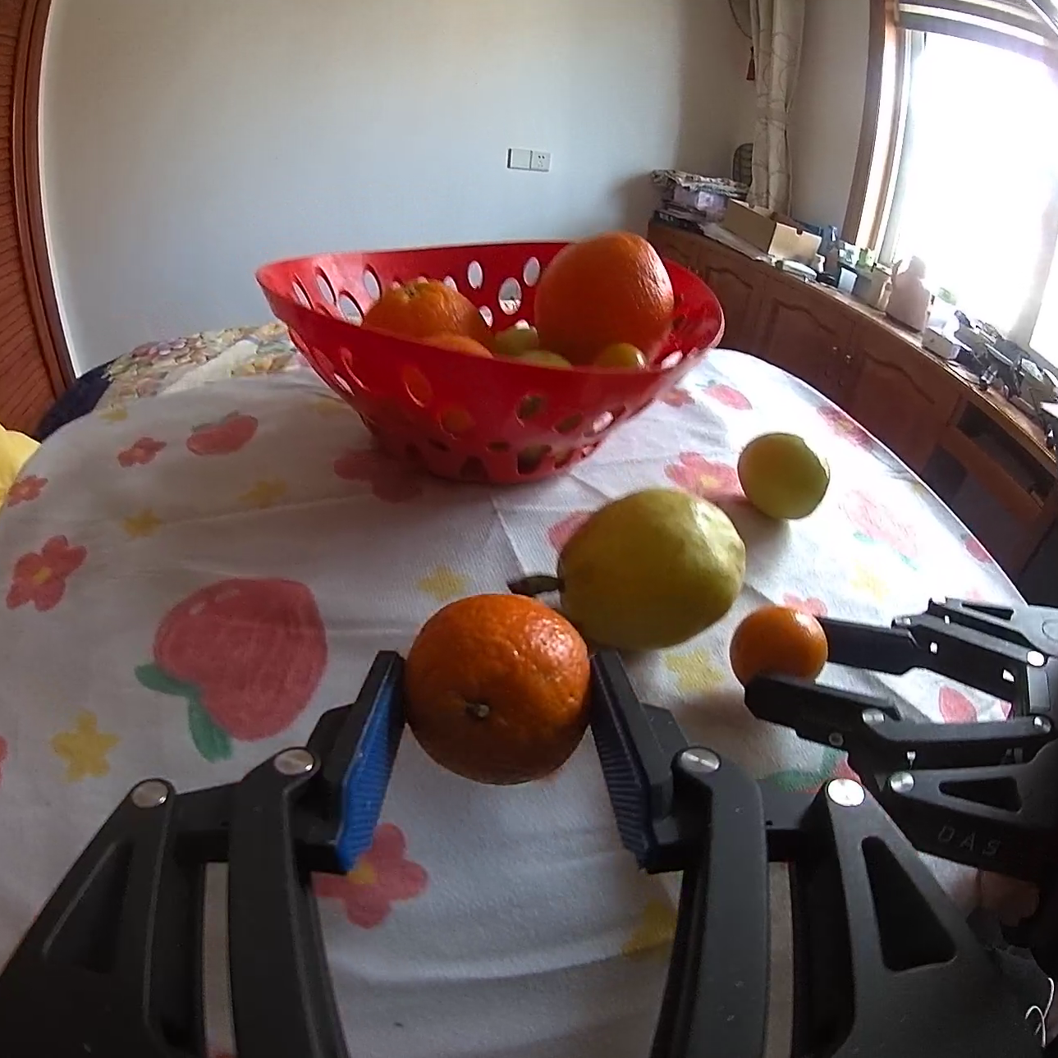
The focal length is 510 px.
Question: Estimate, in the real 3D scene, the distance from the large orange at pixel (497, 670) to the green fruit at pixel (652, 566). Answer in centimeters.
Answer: 7.7

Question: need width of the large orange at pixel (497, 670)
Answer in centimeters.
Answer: 4.1

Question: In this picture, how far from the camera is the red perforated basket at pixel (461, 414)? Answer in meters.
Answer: 0.192

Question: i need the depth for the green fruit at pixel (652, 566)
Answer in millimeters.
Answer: 159

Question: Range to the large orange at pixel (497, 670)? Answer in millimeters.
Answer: 104

